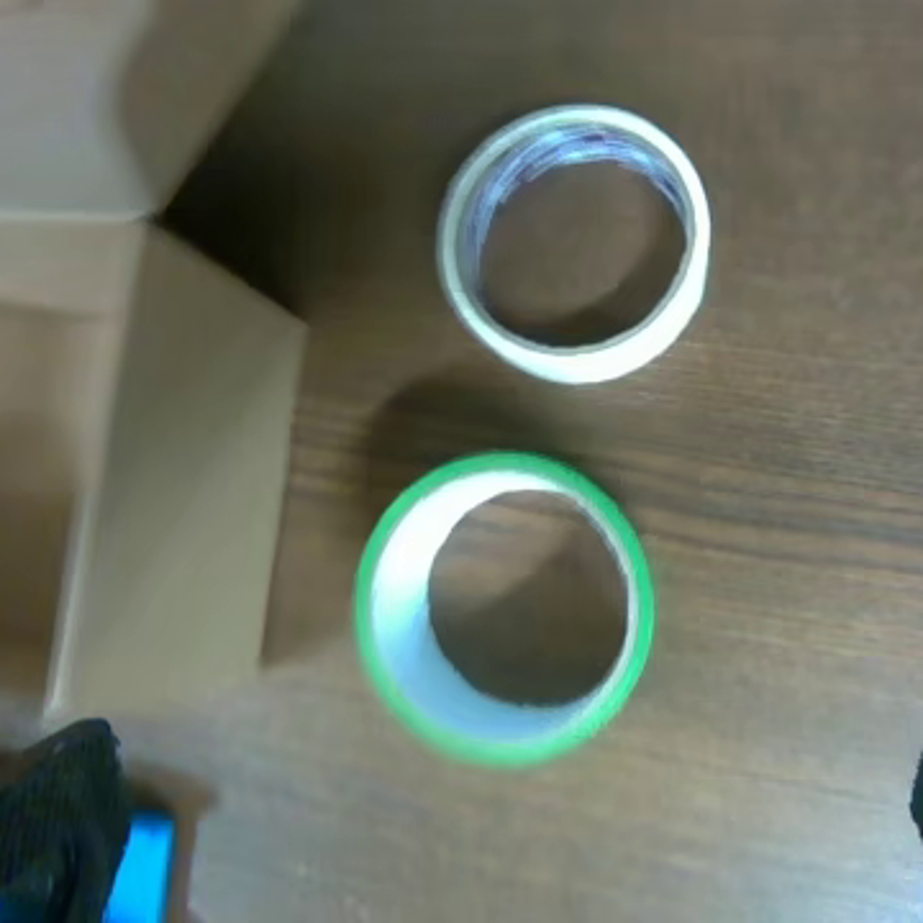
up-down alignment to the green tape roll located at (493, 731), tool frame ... Down 110 millimetres.
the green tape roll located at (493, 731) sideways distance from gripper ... Left 11 millimetres.
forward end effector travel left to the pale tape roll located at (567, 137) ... 242 millimetres.
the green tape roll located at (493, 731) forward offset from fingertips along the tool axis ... 124 millimetres.
